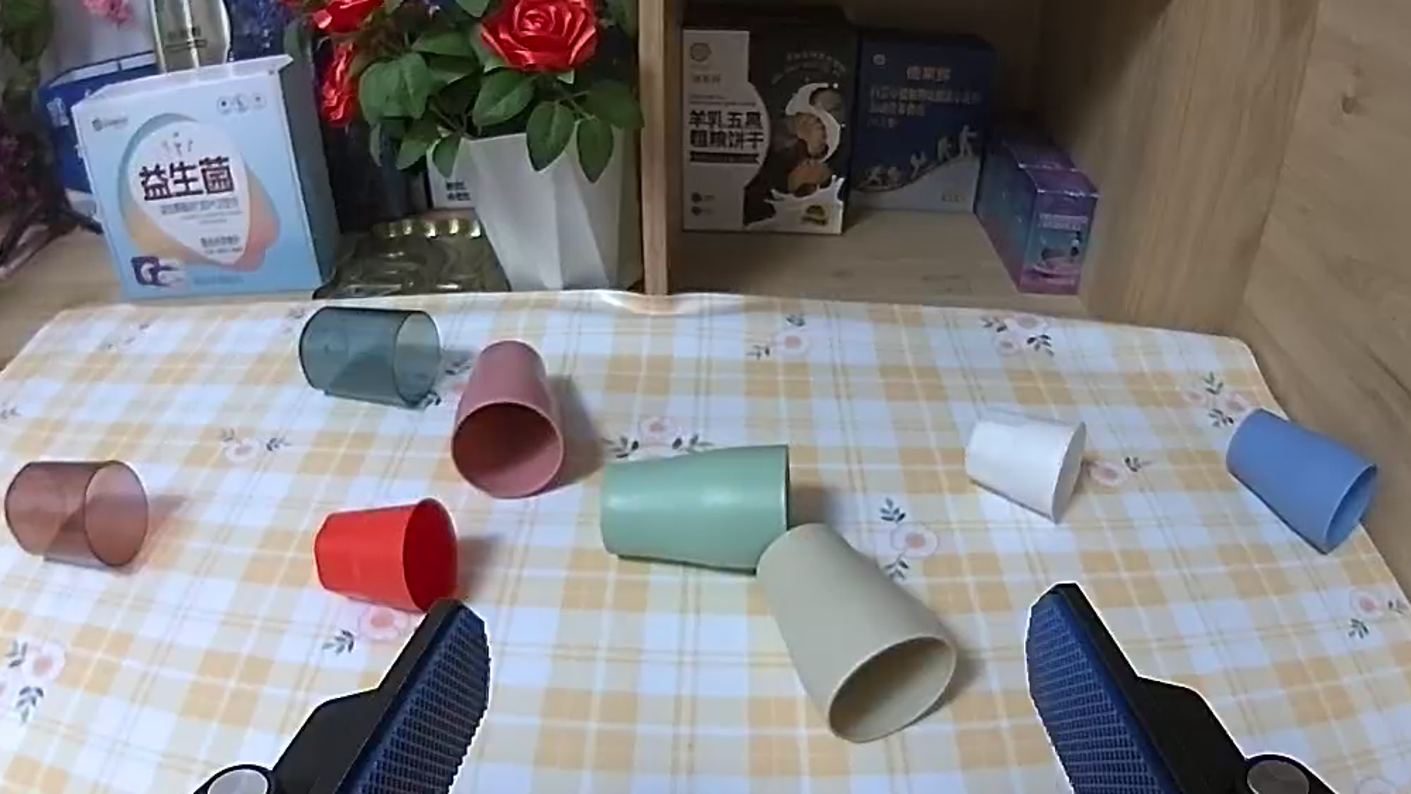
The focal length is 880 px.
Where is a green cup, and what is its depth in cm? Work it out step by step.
Location: (712, 510)
Endpoints: (600, 509), (787, 509)
Apparent size = 787 − 600 = 187 px
True size ≈ 10.5 cm
Depth = focal length × true size / apparent size = 880 × 10.5 / 187 = 49.4 cm
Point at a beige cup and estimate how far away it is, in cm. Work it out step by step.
Location: (815, 592)
Endpoints: (795, 529), (913, 720)
Apparent size = √((913 − 795)² + (720 − 529)²) = 225 px
True size ≈ 11.8 cm
Depth = focal length × true size / apparent size = 880 × 11.8 / 225 = 46.2 cm
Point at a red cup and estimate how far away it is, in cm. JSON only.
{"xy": [383, 554], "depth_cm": 43.1}
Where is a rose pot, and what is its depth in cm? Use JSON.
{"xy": [555, 229], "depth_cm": 70.9}
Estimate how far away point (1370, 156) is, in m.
0.531
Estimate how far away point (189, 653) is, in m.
0.421
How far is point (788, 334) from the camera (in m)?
0.713
